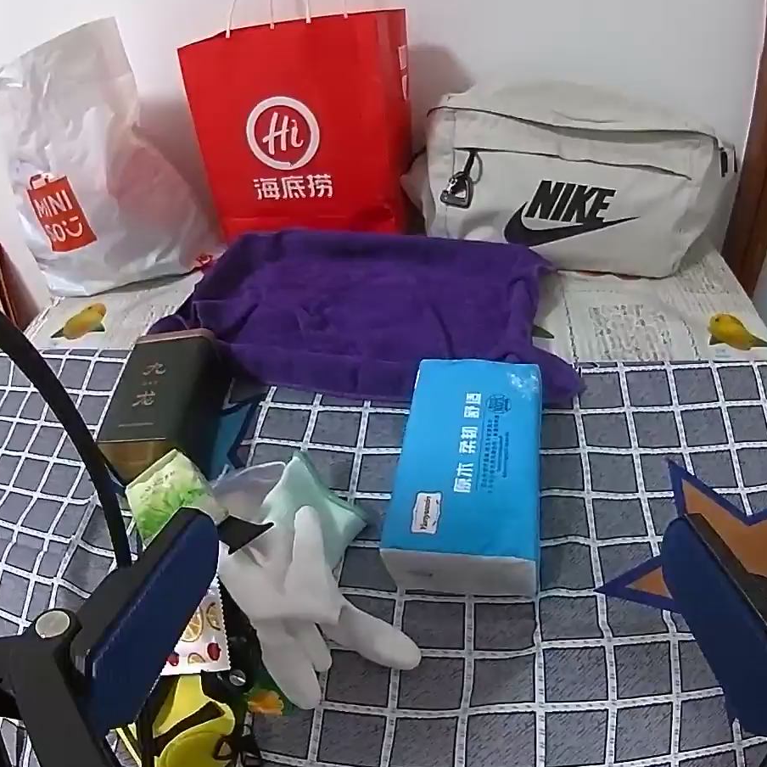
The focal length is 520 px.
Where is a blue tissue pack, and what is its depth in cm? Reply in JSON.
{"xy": [461, 523], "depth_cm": 28.1}
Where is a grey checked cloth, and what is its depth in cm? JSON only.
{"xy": [559, 738], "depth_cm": 22.5}
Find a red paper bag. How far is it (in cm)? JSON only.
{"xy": [300, 110], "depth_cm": 48.0}
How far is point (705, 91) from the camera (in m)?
0.57
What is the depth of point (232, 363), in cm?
43.2
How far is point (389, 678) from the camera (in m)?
0.27
